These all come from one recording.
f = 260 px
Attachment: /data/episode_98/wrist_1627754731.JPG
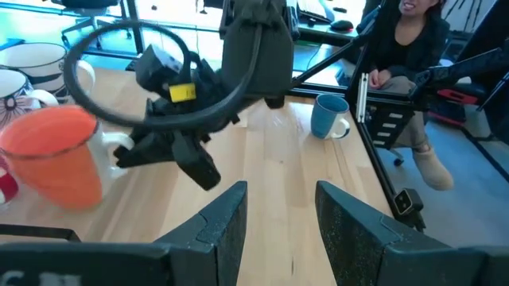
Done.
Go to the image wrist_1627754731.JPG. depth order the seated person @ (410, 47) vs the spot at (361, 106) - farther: the seated person @ (410, 47)
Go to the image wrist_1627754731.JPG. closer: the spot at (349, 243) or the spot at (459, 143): the spot at (349, 243)
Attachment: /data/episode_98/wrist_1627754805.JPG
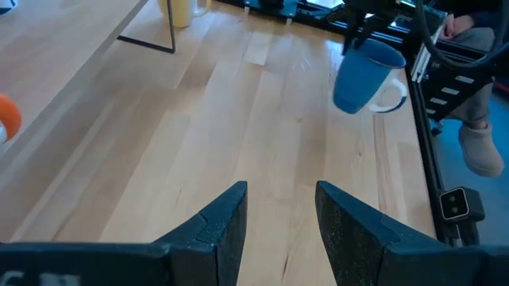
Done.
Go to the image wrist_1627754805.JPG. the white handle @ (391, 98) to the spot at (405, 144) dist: 9.3 cm
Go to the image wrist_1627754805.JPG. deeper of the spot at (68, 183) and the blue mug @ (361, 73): the blue mug @ (361, 73)
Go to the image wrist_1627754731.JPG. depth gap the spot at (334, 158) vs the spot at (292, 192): 9.6 cm
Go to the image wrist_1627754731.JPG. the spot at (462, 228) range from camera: 151.3 cm
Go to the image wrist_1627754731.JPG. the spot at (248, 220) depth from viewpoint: 49.8 cm
